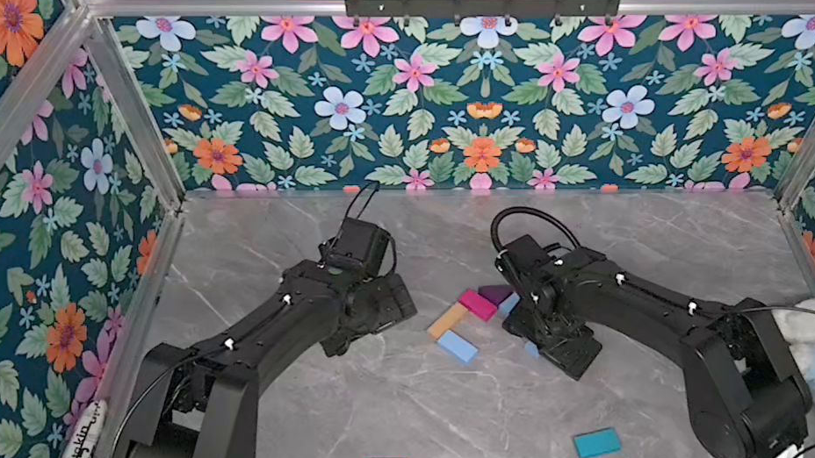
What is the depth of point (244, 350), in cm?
54.1
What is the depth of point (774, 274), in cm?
111.4
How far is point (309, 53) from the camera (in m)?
1.04
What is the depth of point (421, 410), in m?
0.95
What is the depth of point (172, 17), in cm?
98.6
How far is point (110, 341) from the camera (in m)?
1.07
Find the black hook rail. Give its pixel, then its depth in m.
(402, 5), 0.931 m
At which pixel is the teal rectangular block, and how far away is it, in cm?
(600, 442), 91.9 cm
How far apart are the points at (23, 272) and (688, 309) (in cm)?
83.4
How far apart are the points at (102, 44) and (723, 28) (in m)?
0.96
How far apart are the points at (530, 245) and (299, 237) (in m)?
0.51
